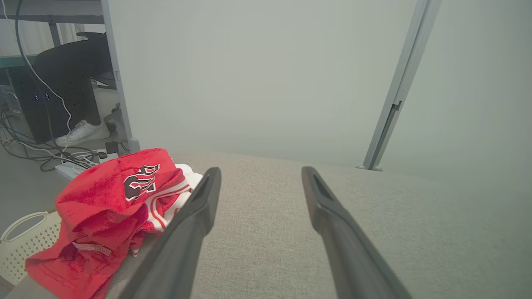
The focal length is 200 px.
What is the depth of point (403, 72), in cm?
66.1
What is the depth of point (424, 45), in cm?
62.0
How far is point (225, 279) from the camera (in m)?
0.236
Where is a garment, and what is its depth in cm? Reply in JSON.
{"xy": [119, 204], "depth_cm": 24.3}
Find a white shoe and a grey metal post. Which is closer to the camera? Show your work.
White shoe: at (87, 132), depth ≈ 133.6 cm
Grey metal post: at (396, 103), depth ≈ 71.4 cm
Depths: 71.4 < 133.6
Closer to the camera: grey metal post
